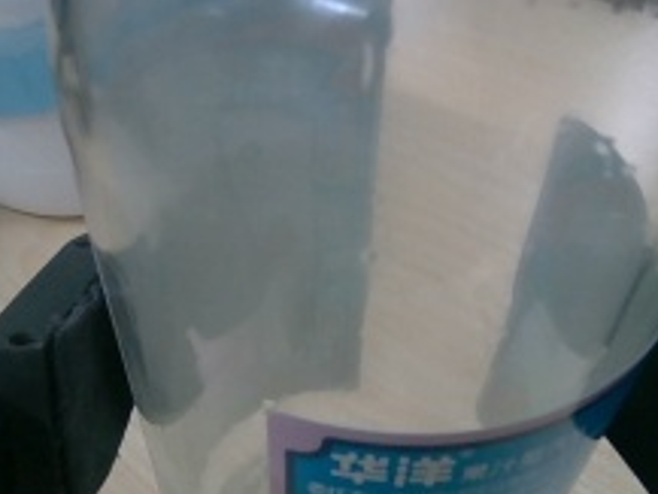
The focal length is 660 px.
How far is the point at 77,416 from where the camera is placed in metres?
0.073

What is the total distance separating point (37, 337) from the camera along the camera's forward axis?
0.067 metres

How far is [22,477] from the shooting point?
0.070 metres

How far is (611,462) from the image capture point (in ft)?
0.532

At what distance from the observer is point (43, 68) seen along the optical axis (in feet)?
0.564

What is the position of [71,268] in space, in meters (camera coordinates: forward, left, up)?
(0.083, 0.033, -0.003)

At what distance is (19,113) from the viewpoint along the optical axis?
0.598ft

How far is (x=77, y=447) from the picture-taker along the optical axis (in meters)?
0.073

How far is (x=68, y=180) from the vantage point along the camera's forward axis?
0.204 meters

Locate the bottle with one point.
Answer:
[410,159]
